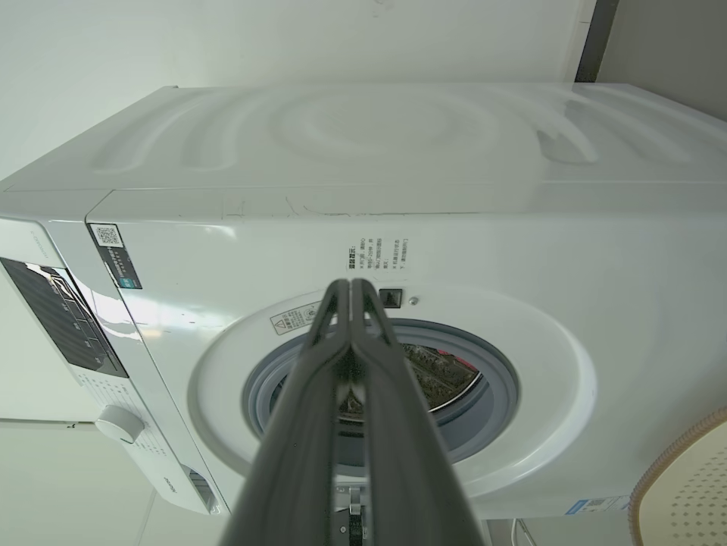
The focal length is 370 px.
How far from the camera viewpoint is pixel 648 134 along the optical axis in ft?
1.480

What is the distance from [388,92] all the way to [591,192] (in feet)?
1.392

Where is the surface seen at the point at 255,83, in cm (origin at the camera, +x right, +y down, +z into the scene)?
(-22.0, -38.7, 74.6)

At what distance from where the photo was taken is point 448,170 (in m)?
0.354

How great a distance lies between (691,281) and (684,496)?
1.108ft

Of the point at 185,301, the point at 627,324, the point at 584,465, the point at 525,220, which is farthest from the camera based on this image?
the point at 584,465

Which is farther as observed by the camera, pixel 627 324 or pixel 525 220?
pixel 627 324

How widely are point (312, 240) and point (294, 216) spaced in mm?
24

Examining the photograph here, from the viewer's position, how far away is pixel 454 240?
11.72 inches

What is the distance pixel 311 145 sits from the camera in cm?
40.7

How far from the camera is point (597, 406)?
17.66 inches

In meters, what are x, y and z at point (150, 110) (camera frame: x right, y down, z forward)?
(-0.313, -0.239, 0.527)

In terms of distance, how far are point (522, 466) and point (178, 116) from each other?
0.704 meters

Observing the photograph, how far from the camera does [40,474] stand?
125.4 cm

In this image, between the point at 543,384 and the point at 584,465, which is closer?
the point at 543,384

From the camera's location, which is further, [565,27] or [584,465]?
[565,27]

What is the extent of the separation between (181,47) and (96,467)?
1390 millimetres

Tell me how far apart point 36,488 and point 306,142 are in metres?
1.616

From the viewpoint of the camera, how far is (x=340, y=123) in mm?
478

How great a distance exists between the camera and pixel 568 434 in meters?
0.496

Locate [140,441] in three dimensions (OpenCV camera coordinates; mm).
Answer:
(-303, 229, 490)

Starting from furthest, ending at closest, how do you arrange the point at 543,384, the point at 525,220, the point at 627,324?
the point at 543,384 → the point at 627,324 → the point at 525,220

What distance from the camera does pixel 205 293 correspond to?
32.3 cm
